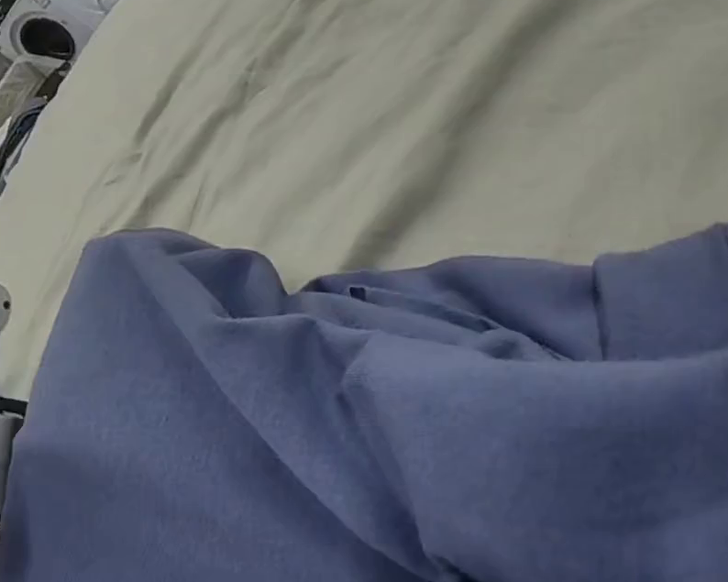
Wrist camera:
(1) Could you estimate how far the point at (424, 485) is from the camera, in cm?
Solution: around 8.8 cm
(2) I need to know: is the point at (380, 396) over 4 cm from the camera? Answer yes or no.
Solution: yes
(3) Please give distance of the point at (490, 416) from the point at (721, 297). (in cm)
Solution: around 5.4 cm
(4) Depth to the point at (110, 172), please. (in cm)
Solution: around 37.9 cm
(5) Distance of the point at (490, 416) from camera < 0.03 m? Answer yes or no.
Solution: no
